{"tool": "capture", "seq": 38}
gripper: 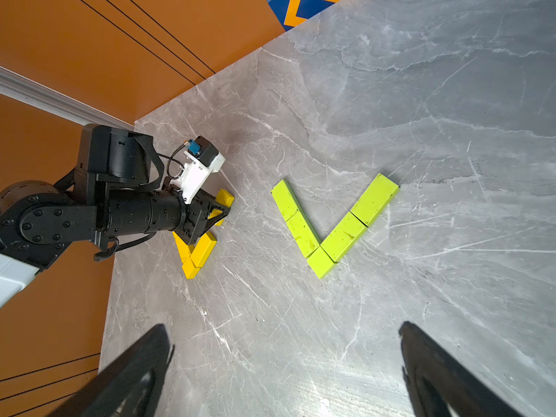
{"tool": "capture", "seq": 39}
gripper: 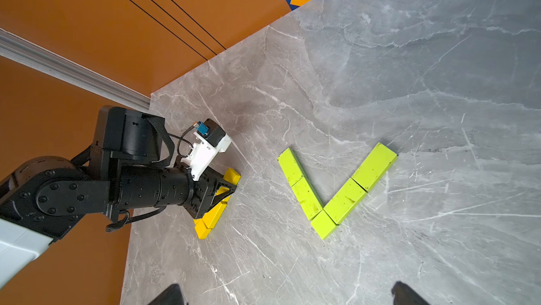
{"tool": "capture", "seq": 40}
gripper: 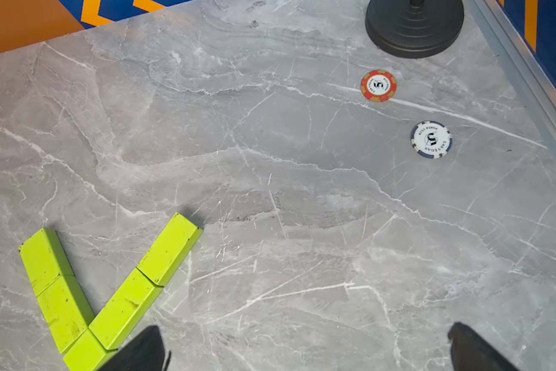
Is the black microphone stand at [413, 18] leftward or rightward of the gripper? Right.
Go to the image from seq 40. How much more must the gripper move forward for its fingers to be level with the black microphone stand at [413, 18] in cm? Around 32.4 cm.
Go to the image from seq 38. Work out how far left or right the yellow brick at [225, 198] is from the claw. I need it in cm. 11.8 cm to the left.
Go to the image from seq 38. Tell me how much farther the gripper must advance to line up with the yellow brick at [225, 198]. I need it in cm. Around 34.9 cm.
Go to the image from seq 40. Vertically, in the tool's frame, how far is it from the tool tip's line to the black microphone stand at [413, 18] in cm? 9.1 cm up.
